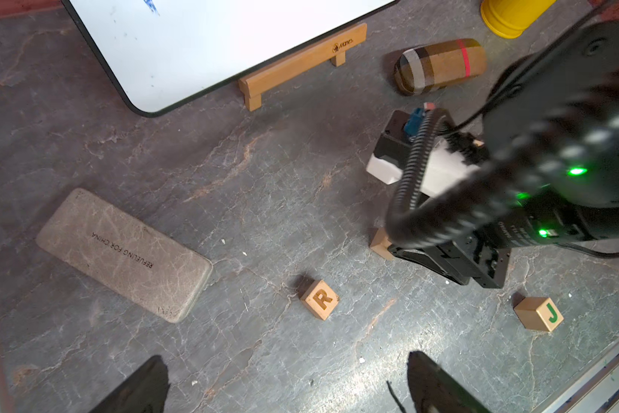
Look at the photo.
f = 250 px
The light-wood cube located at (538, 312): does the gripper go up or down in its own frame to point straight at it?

down

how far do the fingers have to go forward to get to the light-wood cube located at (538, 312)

17.4 centimetres

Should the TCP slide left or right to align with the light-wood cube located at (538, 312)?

right

